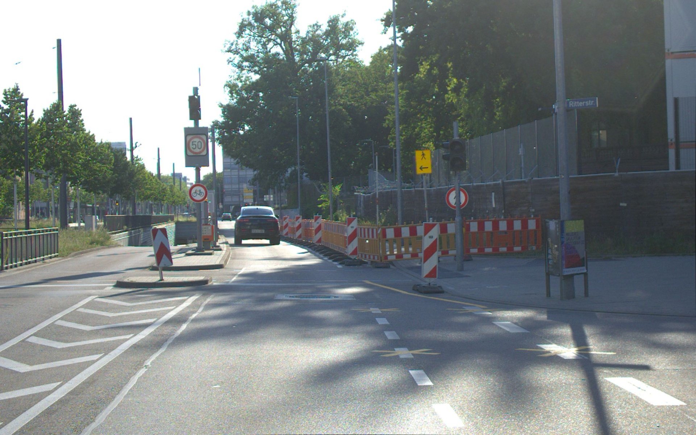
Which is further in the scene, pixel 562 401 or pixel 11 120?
pixel 11 120

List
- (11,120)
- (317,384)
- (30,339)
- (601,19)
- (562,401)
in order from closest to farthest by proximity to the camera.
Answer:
1. (562,401)
2. (317,384)
3. (30,339)
4. (11,120)
5. (601,19)

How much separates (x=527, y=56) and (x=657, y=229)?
21.0 meters

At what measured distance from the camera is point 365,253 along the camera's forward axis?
3340cm

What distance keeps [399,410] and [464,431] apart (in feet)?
3.33

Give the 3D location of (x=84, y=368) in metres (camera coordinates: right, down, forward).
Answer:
(-2.52, 1.49, 11.99)

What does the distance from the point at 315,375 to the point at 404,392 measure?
1.33 m

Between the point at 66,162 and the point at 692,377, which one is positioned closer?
the point at 692,377

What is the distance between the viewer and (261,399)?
9.98m

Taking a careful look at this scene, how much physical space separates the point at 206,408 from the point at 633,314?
31.9ft

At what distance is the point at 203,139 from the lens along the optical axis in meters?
38.2

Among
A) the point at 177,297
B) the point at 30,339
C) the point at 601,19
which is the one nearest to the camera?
the point at 30,339

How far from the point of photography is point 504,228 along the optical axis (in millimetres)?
32730

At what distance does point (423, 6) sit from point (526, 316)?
128ft

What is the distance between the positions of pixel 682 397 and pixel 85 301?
1338cm

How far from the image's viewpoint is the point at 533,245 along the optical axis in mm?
34338

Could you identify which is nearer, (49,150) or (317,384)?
(317,384)

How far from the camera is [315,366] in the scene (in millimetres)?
12016

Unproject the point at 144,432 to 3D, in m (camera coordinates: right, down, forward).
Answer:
(-1.38, 1.49, 8.52)

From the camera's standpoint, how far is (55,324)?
656 inches

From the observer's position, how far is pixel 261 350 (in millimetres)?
13499

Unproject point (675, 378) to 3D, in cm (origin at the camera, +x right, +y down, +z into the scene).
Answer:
(284, 142, 1070)

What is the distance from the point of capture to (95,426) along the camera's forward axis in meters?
8.80
